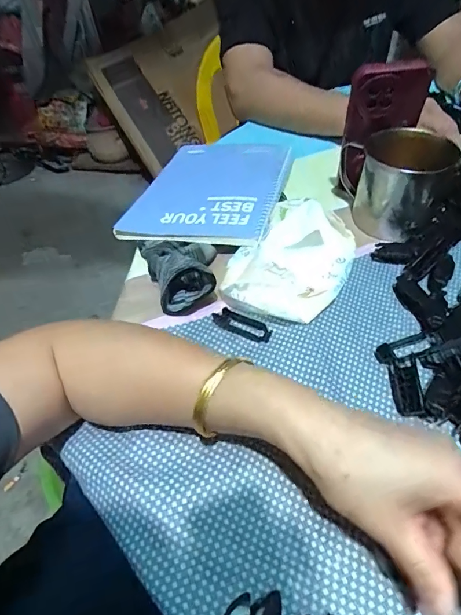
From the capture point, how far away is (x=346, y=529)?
25.7 centimetres

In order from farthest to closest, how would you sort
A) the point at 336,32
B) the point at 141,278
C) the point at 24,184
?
1. the point at 24,184
2. the point at 336,32
3. the point at 141,278

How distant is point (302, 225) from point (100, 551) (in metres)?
0.637

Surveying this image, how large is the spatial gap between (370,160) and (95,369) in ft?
1.136

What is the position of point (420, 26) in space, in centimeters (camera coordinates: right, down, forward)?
(46.6, -68.7, 98.6)

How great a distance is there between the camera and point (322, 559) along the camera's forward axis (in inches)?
9.67

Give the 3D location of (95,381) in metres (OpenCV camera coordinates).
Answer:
(-0.095, 0.052, 0.284)

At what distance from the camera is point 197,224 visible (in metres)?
0.457

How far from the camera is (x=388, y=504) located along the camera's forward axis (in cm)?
19.7

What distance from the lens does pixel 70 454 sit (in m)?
0.314

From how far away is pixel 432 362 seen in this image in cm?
32.6

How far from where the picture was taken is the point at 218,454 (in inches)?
11.44

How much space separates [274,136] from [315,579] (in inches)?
23.34

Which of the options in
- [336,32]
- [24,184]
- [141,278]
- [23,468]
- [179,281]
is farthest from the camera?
[24,184]

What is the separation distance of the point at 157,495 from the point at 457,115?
2.448 ft

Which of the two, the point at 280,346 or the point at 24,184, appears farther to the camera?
the point at 24,184

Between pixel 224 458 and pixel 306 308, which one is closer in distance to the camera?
pixel 224 458

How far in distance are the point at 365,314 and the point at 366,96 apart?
0.228m

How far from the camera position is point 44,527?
670mm

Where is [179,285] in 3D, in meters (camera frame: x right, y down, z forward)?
(-0.050, -0.022, 0.401)

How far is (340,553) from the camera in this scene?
0.248m

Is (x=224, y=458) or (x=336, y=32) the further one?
(x=336, y=32)

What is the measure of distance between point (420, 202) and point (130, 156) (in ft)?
8.098
